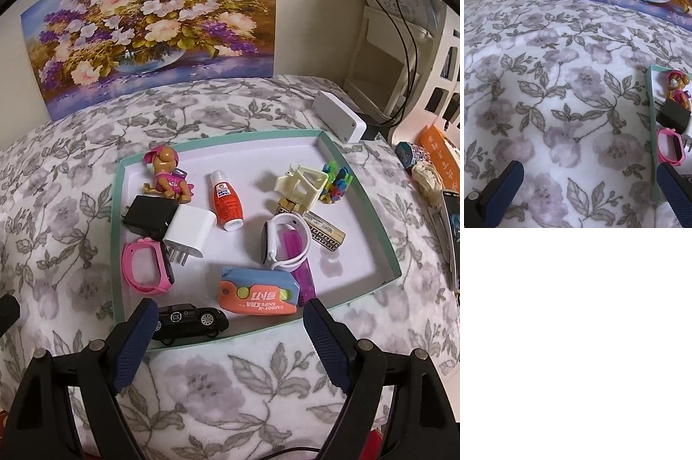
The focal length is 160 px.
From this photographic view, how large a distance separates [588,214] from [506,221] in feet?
0.380

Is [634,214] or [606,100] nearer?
[634,214]

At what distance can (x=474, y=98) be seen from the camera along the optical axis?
255 millimetres

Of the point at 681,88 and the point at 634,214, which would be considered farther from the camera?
the point at 681,88

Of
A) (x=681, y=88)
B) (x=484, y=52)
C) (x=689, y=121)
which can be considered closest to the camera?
(x=689, y=121)

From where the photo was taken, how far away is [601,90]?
270 millimetres

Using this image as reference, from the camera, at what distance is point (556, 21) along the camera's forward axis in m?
0.361

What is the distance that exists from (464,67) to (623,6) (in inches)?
19.17

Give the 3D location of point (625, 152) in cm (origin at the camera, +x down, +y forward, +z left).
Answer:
(5.7, 22.4, -7.0)

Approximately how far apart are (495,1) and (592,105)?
0.580 metres

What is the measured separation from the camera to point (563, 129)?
0.780 feet

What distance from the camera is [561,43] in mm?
320

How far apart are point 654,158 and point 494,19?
0.540m

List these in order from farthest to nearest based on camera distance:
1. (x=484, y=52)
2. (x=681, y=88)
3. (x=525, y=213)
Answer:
(x=484, y=52) → (x=681, y=88) → (x=525, y=213)

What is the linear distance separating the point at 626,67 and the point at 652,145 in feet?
0.530

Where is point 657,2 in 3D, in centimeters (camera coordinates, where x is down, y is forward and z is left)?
(-35.6, 36.7, -24.5)

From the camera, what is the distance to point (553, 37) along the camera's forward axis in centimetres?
33.0

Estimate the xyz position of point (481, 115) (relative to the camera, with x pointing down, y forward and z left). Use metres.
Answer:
(0.003, 0.241, 0.167)

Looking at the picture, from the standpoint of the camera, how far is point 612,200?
0.193m

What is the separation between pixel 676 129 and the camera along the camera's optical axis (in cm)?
22.0

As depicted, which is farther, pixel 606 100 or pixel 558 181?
pixel 606 100

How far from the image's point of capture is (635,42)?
335 mm

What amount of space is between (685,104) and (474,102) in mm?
377
